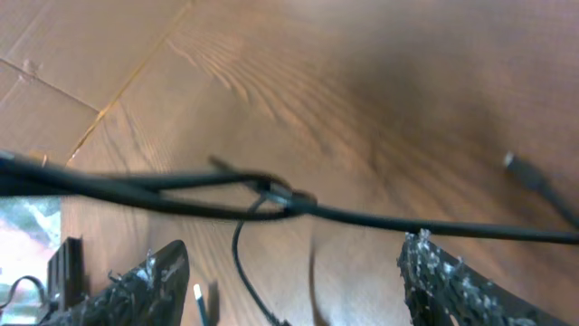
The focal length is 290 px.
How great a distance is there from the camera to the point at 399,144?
252 mm

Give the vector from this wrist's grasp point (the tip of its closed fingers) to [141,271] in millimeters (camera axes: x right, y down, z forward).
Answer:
(-39, -5, -15)

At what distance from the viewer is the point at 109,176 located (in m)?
0.575

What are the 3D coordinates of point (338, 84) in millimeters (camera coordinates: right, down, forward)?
(58, -86, 327)

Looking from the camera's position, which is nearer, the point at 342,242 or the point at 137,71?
the point at 342,242

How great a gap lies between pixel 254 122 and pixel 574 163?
0.997 feet

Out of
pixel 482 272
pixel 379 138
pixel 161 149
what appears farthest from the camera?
pixel 161 149

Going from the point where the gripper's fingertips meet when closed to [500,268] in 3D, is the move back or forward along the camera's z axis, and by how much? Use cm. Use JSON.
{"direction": "forward", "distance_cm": 8.3}

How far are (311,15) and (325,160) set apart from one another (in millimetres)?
246

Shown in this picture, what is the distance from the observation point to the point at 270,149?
34.3cm

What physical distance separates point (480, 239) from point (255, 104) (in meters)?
0.299

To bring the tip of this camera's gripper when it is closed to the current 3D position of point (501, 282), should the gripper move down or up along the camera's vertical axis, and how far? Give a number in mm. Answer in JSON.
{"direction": "down", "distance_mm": 38}

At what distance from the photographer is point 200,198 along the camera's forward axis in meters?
0.376

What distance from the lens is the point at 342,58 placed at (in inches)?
13.46

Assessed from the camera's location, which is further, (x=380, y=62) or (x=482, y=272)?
(x=380, y=62)

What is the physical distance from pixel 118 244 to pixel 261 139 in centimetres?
28.4

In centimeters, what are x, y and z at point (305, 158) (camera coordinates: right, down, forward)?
(1.9, -0.3, 30.6)

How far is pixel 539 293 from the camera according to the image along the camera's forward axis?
163mm

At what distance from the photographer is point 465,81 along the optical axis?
0.243 meters

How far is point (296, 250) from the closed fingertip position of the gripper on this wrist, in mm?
175

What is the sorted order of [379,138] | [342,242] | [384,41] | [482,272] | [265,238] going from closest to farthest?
[482,272] < [342,242] < [379,138] < [265,238] < [384,41]

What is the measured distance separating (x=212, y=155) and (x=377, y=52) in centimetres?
24.6

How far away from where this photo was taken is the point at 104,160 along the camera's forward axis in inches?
24.68

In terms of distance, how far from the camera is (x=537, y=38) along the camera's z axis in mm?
225

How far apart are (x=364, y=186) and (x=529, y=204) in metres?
0.112

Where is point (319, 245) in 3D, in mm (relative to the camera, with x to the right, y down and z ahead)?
(28, 72, 253)

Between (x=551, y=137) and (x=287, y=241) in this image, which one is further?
(x=287, y=241)
